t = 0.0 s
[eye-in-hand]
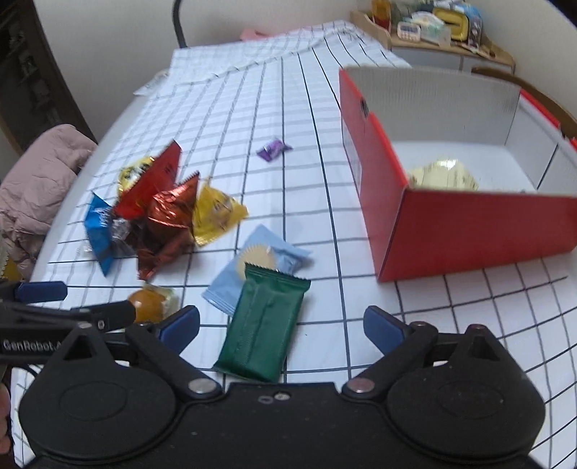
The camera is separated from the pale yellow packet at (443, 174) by 23 cm.
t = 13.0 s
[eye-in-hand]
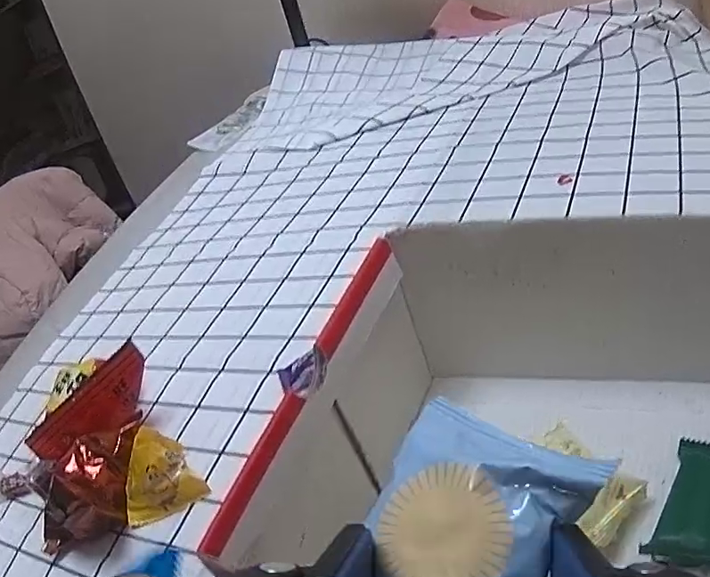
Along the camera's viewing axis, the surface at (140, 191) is 154 cm out.
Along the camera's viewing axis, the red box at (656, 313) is 33 cm out.
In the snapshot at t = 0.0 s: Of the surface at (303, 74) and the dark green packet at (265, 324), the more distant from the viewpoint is the surface at (303, 74).
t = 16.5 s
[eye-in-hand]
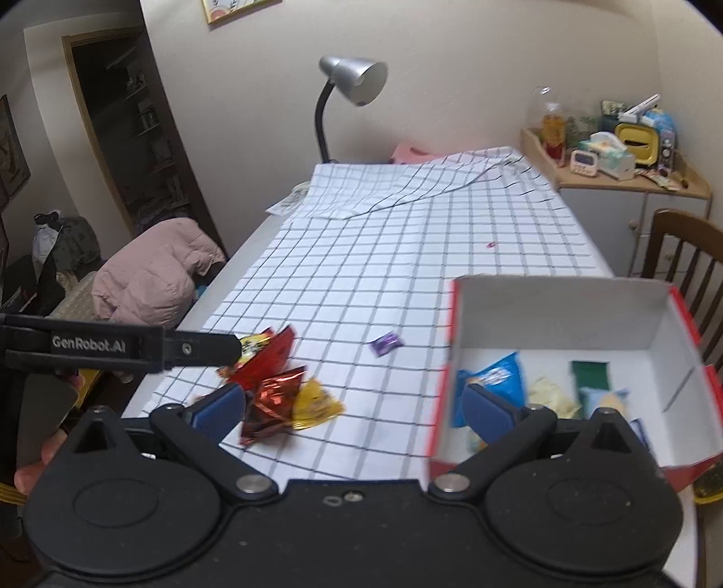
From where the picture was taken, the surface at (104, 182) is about 165 cm away.
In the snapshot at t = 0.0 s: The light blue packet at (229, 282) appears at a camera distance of 23 cm.
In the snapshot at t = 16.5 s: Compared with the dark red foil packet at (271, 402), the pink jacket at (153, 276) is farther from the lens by 63 cm.
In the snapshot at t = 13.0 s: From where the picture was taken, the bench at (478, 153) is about 68 cm away.
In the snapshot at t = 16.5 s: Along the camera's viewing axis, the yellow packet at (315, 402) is 37 cm out.
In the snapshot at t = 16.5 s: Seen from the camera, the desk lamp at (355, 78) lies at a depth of 67 cm.
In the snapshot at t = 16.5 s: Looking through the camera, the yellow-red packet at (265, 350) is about 40 cm away.
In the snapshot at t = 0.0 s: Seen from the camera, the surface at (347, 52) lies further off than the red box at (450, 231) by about 45 cm.
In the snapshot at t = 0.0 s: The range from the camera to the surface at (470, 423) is 4 cm.
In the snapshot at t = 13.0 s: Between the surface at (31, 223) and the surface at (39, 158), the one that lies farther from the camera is the surface at (39, 158).
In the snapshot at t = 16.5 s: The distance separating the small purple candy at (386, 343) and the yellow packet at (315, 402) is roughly 13 cm.
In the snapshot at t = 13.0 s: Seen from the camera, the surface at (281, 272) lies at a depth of 61 cm.
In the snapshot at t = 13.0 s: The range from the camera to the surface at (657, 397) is 35 cm.
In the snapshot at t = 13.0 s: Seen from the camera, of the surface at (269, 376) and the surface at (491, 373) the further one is the surface at (269, 376).
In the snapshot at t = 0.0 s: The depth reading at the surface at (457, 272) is 21 cm.
